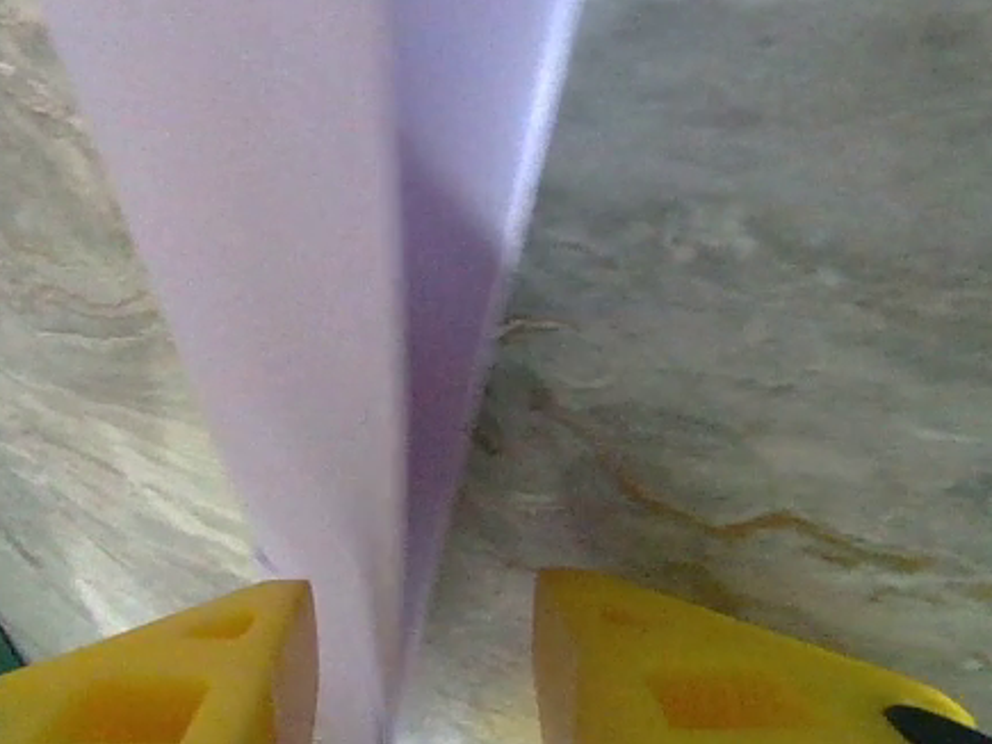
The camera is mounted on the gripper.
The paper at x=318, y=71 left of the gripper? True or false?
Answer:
true
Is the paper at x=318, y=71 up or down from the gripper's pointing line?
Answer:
up
